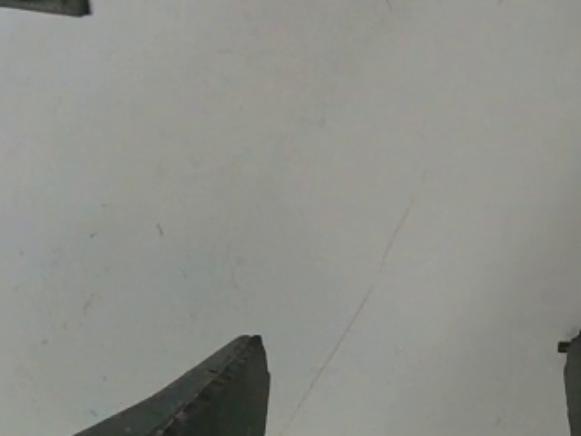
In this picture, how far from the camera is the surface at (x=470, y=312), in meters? 0.381
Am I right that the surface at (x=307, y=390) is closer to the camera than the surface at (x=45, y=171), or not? yes
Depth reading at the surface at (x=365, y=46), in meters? 0.442
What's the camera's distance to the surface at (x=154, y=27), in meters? 0.477
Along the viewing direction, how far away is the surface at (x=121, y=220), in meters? 0.443
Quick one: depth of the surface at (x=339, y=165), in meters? 0.423
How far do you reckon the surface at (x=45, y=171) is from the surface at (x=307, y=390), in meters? 0.199
